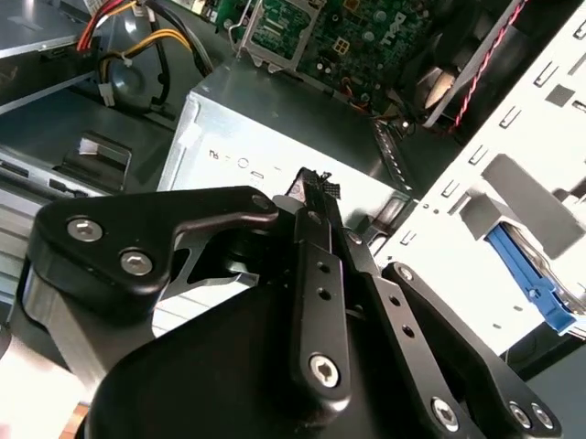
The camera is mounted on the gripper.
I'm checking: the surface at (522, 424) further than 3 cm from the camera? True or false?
True
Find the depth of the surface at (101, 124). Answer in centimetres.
Looks like 30.3 cm.
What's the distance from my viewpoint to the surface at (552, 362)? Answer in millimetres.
Looks like 1716 mm.
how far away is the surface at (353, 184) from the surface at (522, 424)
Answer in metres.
Best guess: 0.151 m.
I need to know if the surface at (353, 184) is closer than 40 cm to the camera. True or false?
True
